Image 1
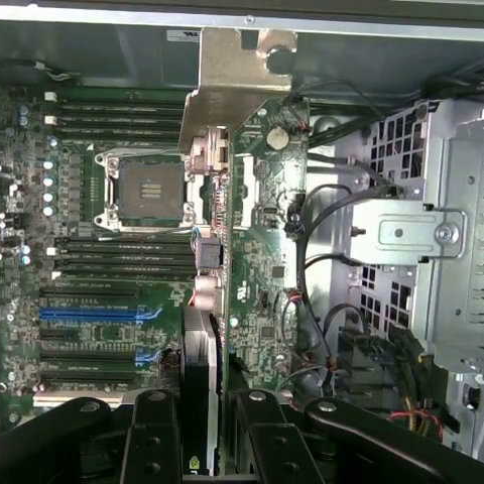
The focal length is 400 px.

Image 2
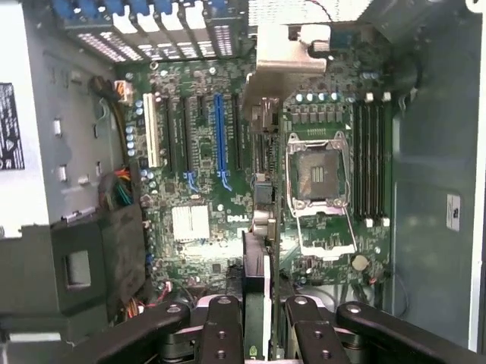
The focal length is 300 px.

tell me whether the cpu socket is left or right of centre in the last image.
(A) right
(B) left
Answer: A
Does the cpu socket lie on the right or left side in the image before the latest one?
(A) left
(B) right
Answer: A
